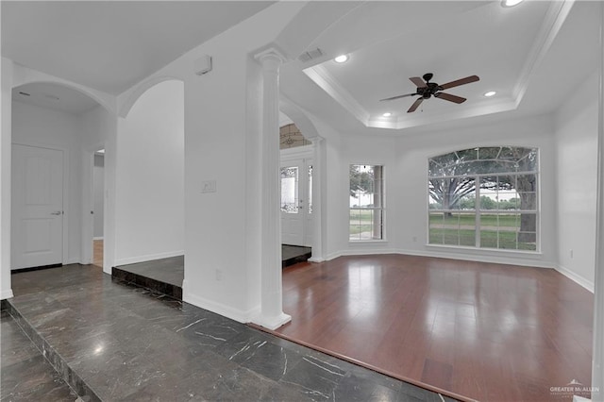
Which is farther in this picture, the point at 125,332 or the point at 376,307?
the point at 376,307

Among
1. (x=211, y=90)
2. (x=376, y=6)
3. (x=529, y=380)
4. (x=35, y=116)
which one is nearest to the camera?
(x=529, y=380)

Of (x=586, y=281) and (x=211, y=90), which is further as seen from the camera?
(x=586, y=281)

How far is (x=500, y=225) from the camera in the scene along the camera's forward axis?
5.11 m

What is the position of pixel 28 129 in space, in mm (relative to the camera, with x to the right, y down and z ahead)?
(-4526, -1180, 4301)

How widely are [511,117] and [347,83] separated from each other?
3269mm

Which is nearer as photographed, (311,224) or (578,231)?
(578,231)

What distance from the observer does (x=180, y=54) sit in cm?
292

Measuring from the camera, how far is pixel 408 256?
5648 mm

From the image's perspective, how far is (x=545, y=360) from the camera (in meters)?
1.83

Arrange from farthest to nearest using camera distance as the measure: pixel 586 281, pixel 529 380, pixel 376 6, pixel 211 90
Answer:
pixel 586 281, pixel 211 90, pixel 376 6, pixel 529 380

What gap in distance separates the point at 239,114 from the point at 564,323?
11.7ft

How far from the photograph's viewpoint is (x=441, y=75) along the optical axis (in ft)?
12.1

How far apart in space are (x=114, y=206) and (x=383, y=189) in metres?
5.20

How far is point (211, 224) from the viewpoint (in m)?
2.61

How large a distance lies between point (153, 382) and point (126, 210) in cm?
311

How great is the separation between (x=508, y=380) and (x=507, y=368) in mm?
147

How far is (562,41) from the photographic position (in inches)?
101

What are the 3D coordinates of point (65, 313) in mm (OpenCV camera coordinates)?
(-2309, 1101, 2535)

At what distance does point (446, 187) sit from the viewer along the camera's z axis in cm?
564

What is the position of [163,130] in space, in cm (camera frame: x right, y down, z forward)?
(-236, -120, 443)

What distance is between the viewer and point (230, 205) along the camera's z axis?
246cm

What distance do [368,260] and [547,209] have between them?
3.25 meters
